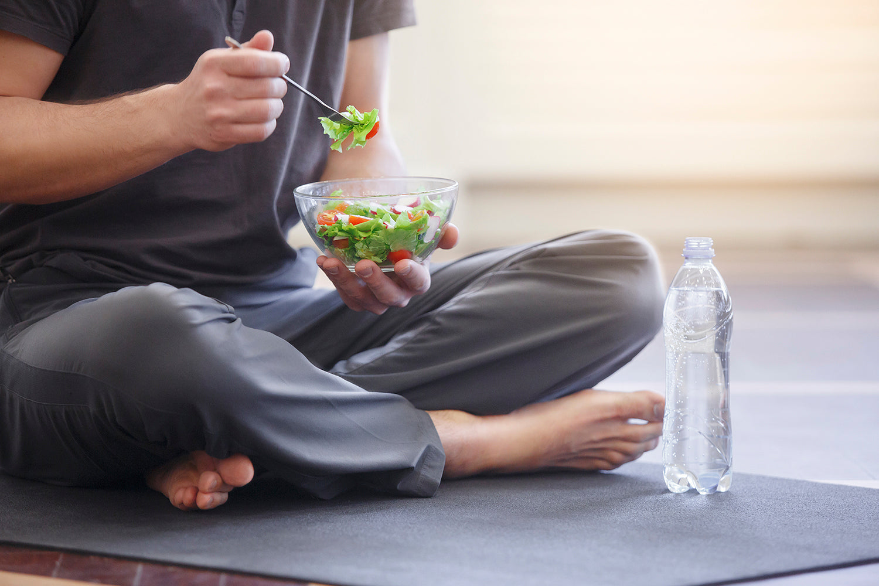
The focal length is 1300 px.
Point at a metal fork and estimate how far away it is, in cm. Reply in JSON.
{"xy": [322, 103], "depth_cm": 109.5}
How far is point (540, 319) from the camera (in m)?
1.20
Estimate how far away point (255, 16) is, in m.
1.20
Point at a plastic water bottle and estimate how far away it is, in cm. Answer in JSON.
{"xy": [698, 376], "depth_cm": 121.0}
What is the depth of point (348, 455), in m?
1.08
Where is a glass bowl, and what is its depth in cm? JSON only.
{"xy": [376, 217], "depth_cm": 109.6}
